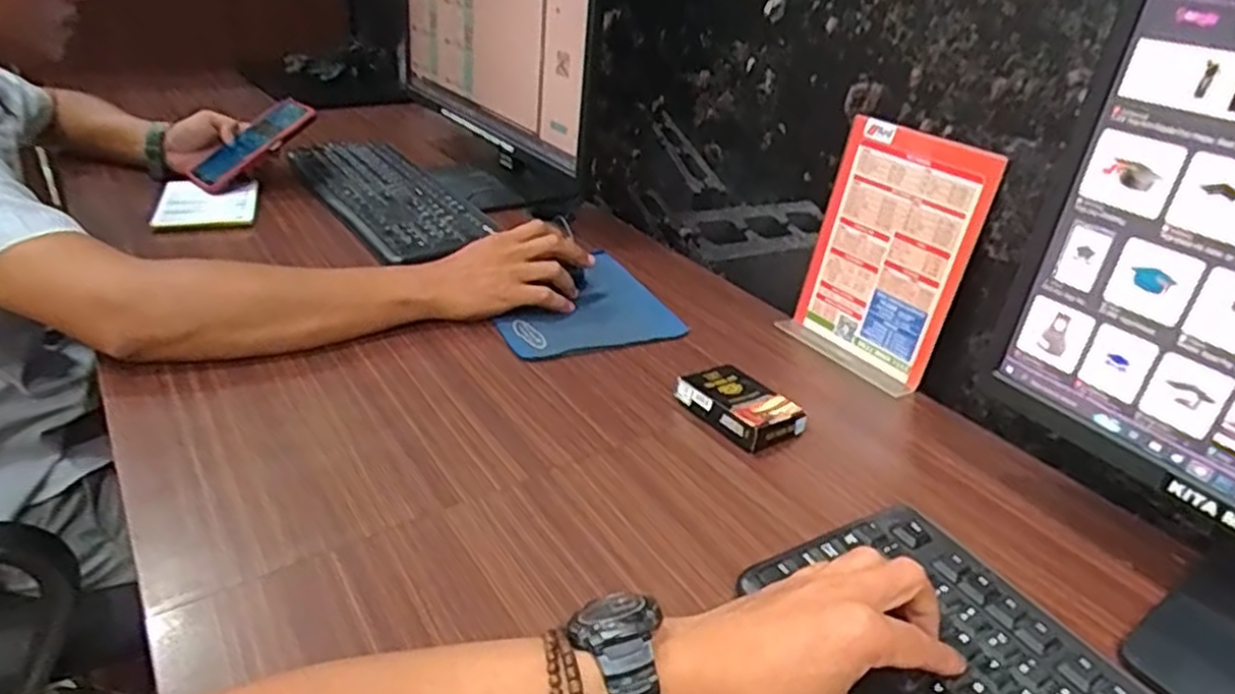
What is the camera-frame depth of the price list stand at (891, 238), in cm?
67.4
